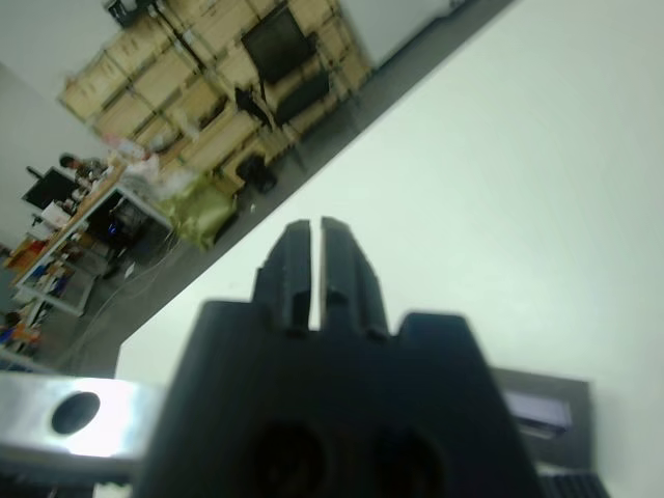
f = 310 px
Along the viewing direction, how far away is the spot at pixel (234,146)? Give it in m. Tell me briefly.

It's 2.61 m away.

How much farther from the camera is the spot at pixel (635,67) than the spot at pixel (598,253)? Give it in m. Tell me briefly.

About 0.08 m.

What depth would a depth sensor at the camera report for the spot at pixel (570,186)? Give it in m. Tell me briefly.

The camera is 0.29 m from the spot at pixel (570,186).

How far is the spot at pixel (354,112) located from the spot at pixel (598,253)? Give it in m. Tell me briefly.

It comes to 2.50 m.

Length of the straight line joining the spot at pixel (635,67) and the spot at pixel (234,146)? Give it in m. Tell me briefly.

The distance is about 2.60 m.

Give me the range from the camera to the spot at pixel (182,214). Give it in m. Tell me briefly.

Estimated at 2.23 m.

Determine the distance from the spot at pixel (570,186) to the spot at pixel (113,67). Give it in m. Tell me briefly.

Close to 3.02 m.

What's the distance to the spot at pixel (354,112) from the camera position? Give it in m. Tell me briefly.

Somewhere near 2.47 m.

